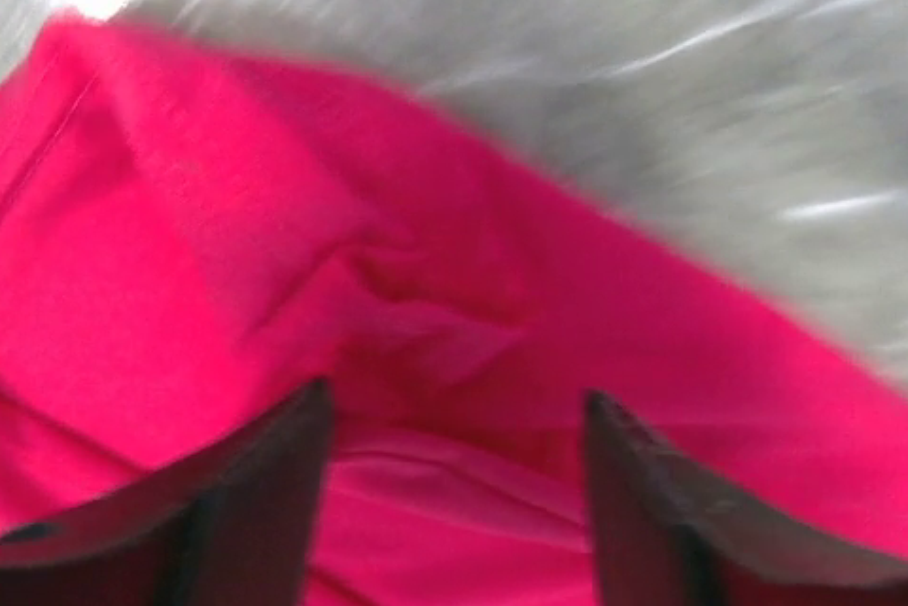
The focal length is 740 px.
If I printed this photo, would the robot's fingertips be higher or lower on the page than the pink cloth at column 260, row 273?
The robot's fingertips are lower in the photo.
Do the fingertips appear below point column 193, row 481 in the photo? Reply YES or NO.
NO.
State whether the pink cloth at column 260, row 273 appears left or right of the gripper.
Should be left.
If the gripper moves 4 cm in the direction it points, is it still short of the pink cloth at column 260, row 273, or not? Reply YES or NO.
NO
